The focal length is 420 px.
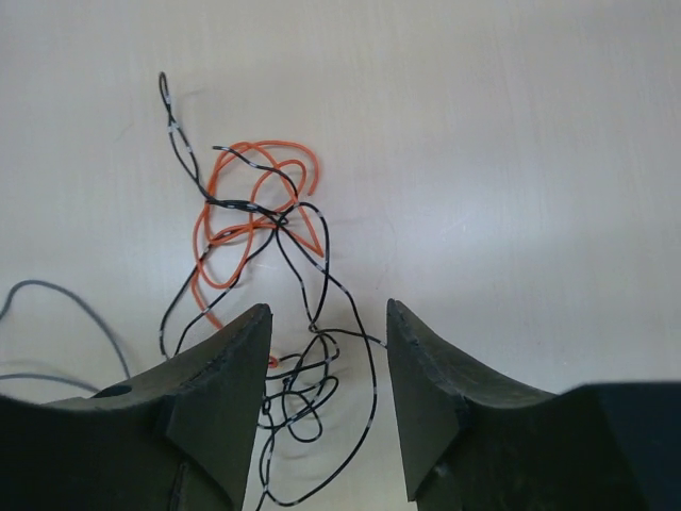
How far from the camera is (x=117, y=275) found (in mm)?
210

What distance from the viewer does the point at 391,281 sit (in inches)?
8.03

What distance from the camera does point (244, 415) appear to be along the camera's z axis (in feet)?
0.353

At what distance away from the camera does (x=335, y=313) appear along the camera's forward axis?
0.671ft

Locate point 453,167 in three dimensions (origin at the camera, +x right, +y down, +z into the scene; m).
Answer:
(0.054, -0.044, 0.205)

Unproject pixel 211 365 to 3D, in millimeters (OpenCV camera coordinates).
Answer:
(-28, 23, 89)

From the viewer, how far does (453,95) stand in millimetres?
206

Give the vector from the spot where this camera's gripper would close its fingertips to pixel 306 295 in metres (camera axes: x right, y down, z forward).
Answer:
(-0.012, -0.001, 0.056)

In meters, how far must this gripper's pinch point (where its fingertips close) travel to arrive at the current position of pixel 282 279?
0.063

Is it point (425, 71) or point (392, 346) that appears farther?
point (425, 71)

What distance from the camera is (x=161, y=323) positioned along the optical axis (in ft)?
0.682

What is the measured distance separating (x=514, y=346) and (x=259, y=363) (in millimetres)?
131

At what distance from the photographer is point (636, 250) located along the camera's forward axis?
200mm

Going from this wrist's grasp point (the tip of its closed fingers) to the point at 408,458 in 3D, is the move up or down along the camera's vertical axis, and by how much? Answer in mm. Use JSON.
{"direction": "down", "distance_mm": 31}

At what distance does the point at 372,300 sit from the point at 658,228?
14.1 cm

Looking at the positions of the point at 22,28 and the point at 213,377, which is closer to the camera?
the point at 213,377

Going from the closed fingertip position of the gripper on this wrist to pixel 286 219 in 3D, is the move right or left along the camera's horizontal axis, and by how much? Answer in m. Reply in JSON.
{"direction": "left", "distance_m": 0.022}

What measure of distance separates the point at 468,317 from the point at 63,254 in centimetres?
20.5

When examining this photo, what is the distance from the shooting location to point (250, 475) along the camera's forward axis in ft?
0.666

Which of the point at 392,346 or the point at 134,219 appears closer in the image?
the point at 392,346

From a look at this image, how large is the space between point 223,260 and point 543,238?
15.6 centimetres

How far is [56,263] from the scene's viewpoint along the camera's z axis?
0.211m

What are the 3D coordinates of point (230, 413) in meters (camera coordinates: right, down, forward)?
(-0.025, 0.035, 0.095)

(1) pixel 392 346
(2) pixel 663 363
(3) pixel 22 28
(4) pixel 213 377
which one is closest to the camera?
(4) pixel 213 377

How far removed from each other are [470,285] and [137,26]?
214 mm

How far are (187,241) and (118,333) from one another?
0.058 m

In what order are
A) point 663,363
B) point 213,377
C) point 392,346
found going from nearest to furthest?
point 213,377, point 392,346, point 663,363
